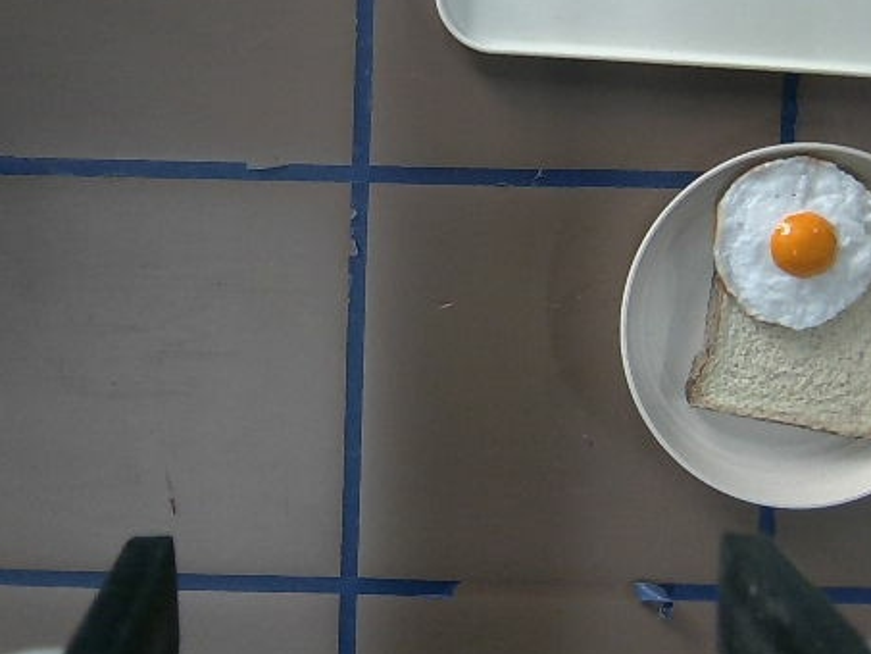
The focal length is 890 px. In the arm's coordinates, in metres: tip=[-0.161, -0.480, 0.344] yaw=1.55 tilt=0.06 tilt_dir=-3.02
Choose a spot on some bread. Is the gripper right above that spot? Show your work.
Bread: at (823, 377)
Where the gripper would land: (398, 308)
Offset right in the image ≈ 0.236 m
Offset up in the image ≈ -0.038 m
Image right, in the arm's axes = (cos(yaw), sin(yaw)) = (cos(1.55), sin(1.55)) = (0.021, 1.000)
Image up, in the arm's axes = (-sin(yaw), cos(yaw)) = (-1.000, 0.021)
Move = offset right × image right + offset up × image up = 0.236 × (0.021, 1.000) + (-0.038) × (-1.000, 0.021) = (0.043, 0.235) m
Goal = tip + move = (-0.161, -0.480) + (0.043, 0.235) = (-0.118, -0.245) m
Distance to move = √(0.043² + 0.235²) = 0.239 m
Lined up (within 0.02 m)? 0.239 ≥ 0.02, so no
